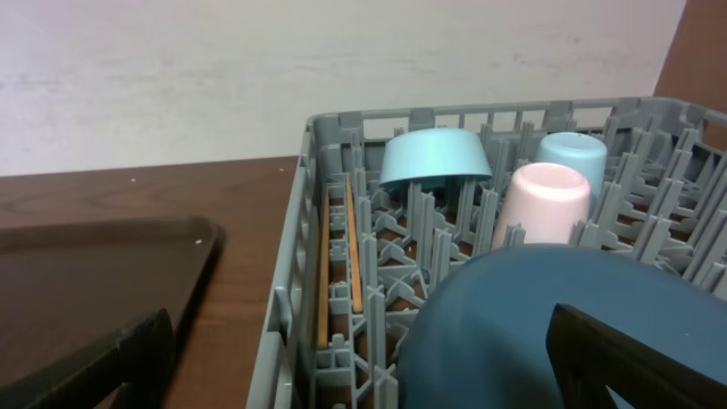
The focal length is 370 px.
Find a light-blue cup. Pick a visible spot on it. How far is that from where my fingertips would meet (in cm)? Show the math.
Where the fingertips would meet: pixel (359, 338), depth ≈ 9.5 cm
Light-blue cup: pixel (571, 149), depth ≈ 32.9 cm
Forward = object depth − fingertip depth = 32.9 − 9.5 = 23.4 cm
Right of the fingertips ≈ 19.1 cm
Down from the fingertips ≈ -8.3 cm
Distance = √(forward² + right² + down²) = √(23.4² + 19.1² + (-8.3)²) = 31.3 cm
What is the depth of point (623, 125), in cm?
49.6
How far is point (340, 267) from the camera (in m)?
0.358
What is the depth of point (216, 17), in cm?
50.1
